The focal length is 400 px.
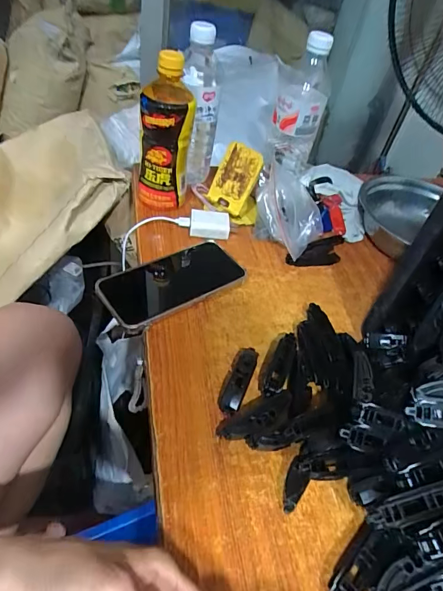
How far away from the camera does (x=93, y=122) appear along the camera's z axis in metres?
0.729

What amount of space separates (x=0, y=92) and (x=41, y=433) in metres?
1.187

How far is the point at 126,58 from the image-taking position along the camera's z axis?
1199 millimetres

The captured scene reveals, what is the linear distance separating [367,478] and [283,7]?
1.711 meters

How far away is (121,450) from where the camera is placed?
2.205ft

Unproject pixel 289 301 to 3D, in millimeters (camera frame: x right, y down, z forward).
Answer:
(83, 7, 493)

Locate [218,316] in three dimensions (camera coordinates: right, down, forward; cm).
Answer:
(-0.3, 2.4, 46.0)

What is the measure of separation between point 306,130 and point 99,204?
357 millimetres

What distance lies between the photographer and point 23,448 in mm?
362

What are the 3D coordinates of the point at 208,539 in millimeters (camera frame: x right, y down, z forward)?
(-10, 181, 299)

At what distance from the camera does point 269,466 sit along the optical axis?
1.137 feet

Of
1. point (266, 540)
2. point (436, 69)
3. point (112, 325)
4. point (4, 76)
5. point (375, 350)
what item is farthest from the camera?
point (4, 76)

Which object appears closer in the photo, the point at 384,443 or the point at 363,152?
the point at 384,443

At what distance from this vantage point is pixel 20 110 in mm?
1207

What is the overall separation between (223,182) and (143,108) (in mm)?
148

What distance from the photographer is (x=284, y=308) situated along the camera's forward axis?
48.1 centimetres

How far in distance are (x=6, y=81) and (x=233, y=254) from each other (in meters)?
1.055

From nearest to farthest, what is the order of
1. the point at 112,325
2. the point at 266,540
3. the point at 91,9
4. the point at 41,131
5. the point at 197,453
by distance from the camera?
the point at 266,540 < the point at 197,453 < the point at 112,325 < the point at 41,131 < the point at 91,9

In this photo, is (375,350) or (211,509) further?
(375,350)

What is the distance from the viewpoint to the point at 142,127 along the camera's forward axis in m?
0.506

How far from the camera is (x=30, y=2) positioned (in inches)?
62.44

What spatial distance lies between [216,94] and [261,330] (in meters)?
0.334
